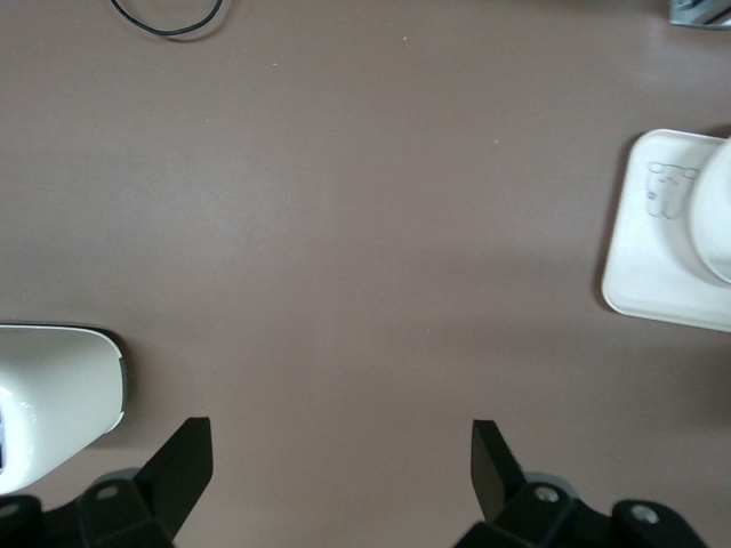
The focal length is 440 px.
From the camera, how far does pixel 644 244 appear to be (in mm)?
534

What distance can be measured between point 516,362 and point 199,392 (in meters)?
0.40

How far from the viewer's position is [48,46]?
1.704ft

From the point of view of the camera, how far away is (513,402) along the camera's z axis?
0.56 meters

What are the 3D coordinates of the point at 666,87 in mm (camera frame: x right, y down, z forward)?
(352, -227, 520)

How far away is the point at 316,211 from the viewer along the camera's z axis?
537 mm

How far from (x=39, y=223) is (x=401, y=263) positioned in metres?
0.45

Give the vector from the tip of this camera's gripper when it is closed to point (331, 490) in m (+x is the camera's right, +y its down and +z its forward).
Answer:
(-0.038, 0.212, 0.408)

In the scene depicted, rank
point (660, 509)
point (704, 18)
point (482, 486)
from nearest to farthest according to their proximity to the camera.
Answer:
point (660, 509) → point (482, 486) → point (704, 18)

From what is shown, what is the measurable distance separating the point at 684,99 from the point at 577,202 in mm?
172

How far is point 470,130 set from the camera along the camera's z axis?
20.72 inches

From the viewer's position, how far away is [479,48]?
51.7 centimetres

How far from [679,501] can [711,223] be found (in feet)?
1.18

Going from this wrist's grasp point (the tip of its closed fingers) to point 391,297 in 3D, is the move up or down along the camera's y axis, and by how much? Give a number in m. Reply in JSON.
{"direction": "up", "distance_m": 0.039}

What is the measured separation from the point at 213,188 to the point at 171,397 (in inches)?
10.61

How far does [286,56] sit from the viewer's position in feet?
1.70

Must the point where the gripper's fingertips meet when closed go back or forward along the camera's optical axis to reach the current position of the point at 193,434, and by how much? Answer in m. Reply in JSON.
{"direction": "back", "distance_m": 0.028}

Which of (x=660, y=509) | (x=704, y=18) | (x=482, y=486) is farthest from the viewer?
(x=704, y=18)

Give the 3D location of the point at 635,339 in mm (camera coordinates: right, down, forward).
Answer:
(334, 76, 550)

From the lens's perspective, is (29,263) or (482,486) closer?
(482,486)

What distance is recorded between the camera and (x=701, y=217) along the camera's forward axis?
0.52 metres

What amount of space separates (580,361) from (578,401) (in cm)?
5.2

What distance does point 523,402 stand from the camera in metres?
0.56

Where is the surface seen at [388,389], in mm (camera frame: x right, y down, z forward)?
(25, 140, 558)

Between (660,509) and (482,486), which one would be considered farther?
(482,486)

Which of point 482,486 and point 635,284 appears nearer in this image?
point 482,486

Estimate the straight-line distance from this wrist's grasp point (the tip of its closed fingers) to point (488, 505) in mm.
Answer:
58
